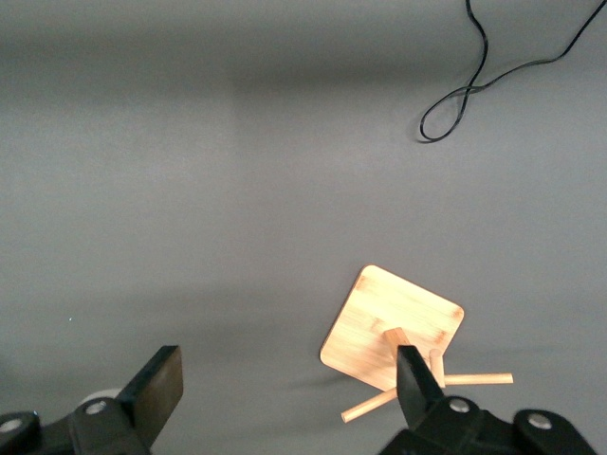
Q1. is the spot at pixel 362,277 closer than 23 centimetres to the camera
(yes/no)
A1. no

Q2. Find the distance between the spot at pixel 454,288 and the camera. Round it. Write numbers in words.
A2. fifty-three centimetres

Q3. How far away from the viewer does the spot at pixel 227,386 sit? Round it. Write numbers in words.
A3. fifty-five centimetres

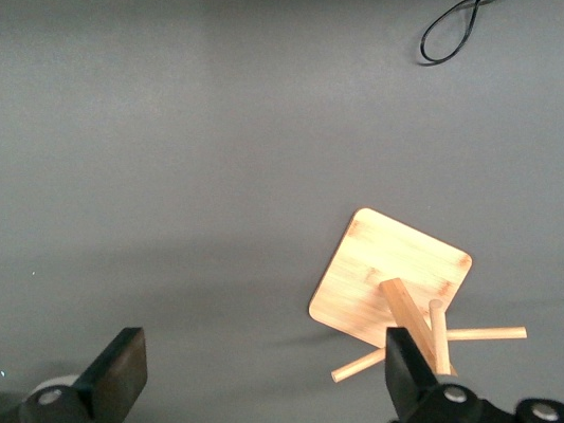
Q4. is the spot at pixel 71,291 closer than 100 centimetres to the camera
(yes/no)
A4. yes

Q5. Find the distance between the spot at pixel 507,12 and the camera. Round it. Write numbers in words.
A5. forty-six centimetres

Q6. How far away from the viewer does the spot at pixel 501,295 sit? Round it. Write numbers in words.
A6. fifty-three centimetres

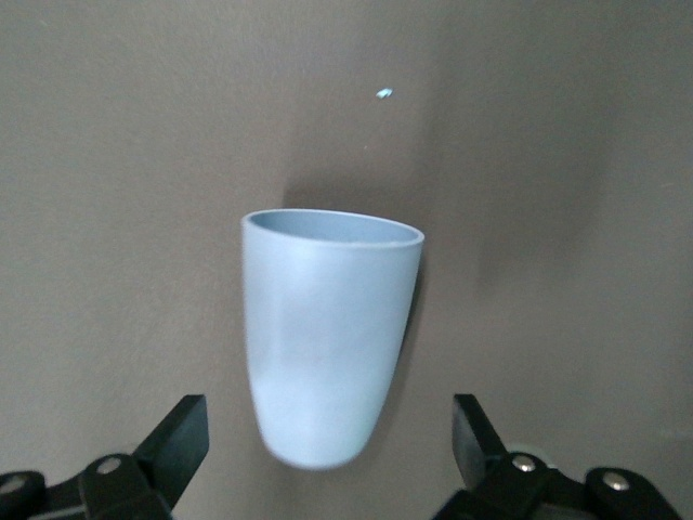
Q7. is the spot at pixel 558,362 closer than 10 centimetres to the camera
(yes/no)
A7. no

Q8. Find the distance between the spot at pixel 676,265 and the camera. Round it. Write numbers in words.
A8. twenty-four centimetres

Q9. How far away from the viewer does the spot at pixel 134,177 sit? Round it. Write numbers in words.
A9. twenty-one centimetres

